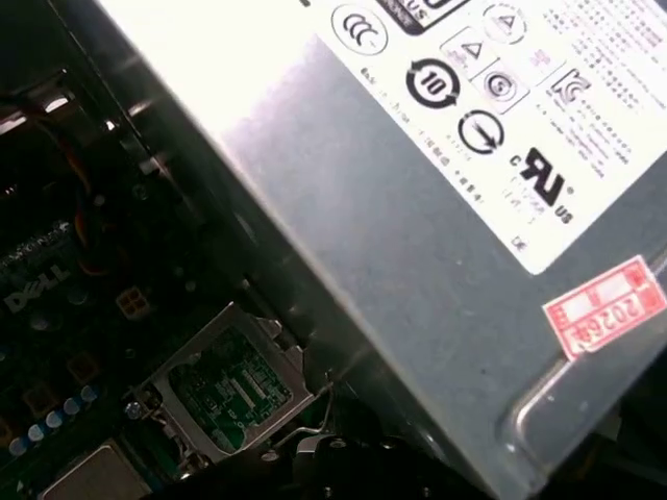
<question>how about the point at (50, 373), is it farther than 9.7 in from the camera</question>
<answer>No</answer>
<question>Estimate the distance between the camera and the point at (87, 91). Give it in inches.</question>
<answer>6.4 in</answer>
<question>Length of the straight line joining the point at (534, 50) and the point at (208, 182) in inches?</question>
<answer>2.2 in</answer>
<question>Which is nearer in depth, the point at (73, 271) or the point at (208, 182)?</question>
<answer>The point at (208, 182)</answer>
